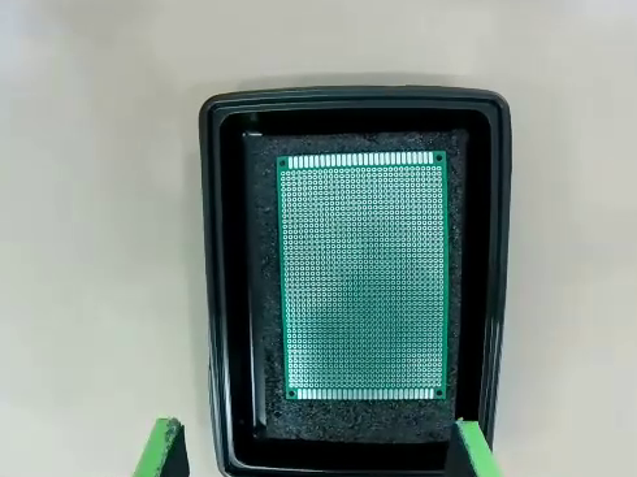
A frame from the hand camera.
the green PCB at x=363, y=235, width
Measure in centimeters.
Roughly 7.8 centimeters

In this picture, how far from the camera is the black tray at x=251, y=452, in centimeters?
Roughly 23.5 centimeters

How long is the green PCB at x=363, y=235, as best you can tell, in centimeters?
Roughly 11.9 centimeters

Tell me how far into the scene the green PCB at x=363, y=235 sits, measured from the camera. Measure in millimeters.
Roughly 215 millimeters

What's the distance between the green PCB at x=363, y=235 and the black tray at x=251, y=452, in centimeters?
Roughly 12.5 centimeters

